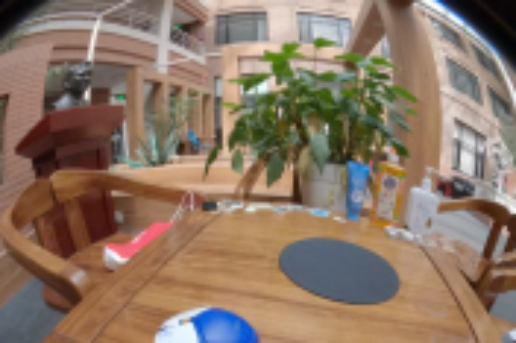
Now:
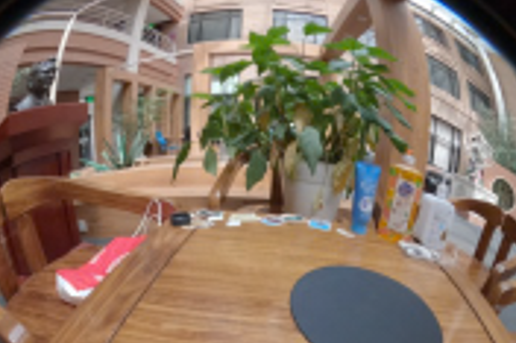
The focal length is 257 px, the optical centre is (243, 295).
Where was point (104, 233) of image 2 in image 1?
[139, 223]
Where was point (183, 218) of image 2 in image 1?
[211, 205]
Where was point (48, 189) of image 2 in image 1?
[93, 179]
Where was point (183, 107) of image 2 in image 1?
[214, 107]
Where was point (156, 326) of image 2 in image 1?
[188, 265]
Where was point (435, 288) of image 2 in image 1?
[407, 259]
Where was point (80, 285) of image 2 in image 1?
[125, 254]
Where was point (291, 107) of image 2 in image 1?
[305, 114]
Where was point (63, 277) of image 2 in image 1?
[110, 248]
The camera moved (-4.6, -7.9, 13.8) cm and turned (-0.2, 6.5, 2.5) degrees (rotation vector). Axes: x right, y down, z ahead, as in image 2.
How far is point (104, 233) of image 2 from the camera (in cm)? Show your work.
In image 1: (139, 223)
Lens distortion: too large to triangulate
Estimated depth ≈ 183.2 cm
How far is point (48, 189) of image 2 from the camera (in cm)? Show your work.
In image 1: (93, 179)
Lens distortion: too large to triangulate
Estimated depth ≈ 66.4 cm
